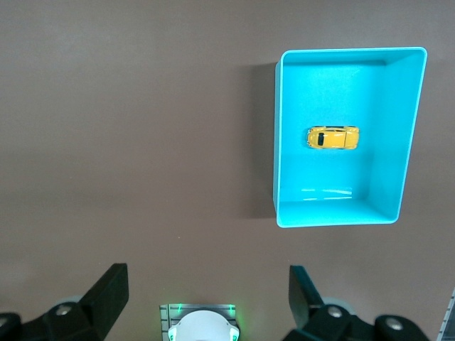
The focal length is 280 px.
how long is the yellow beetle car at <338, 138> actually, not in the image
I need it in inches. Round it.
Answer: 4 inches
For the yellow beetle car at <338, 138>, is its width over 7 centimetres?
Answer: No
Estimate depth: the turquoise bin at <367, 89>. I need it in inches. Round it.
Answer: 22 inches
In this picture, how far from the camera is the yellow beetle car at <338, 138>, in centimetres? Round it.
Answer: 55 centimetres
